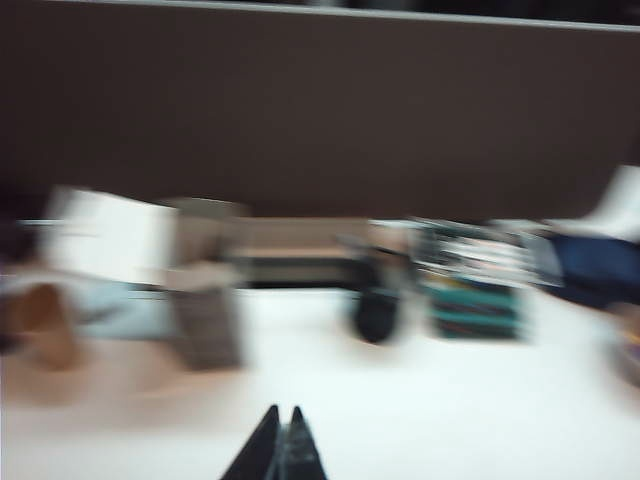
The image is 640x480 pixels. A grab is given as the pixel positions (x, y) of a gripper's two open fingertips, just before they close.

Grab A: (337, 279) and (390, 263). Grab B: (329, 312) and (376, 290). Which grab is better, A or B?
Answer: A

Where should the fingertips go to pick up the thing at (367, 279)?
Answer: [[348, 291], [393, 273]]

